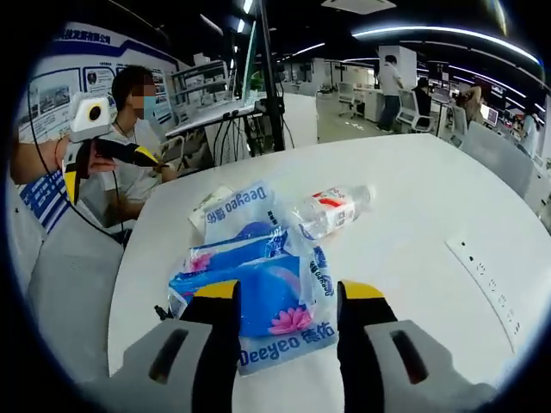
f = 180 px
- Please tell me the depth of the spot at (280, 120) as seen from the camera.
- 59.4 centimeters.
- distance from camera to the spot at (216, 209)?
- 23.8 centimeters.
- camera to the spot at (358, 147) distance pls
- 51.5 centimeters.
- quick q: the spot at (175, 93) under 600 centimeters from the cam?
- Yes.
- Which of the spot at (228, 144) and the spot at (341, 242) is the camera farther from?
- The spot at (228, 144).
